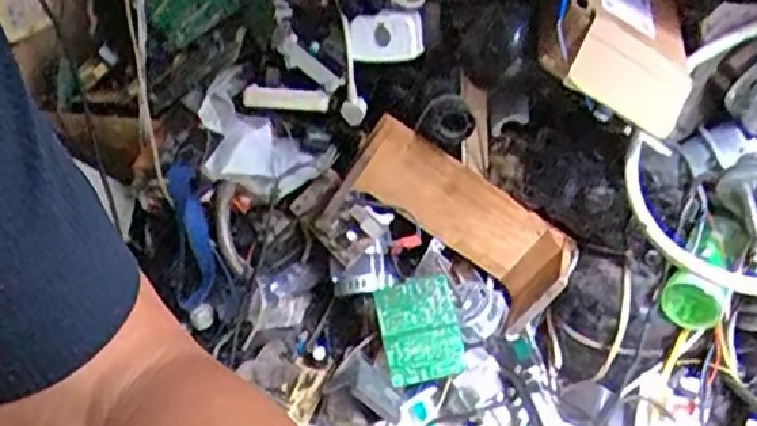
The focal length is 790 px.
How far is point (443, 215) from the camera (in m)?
0.92
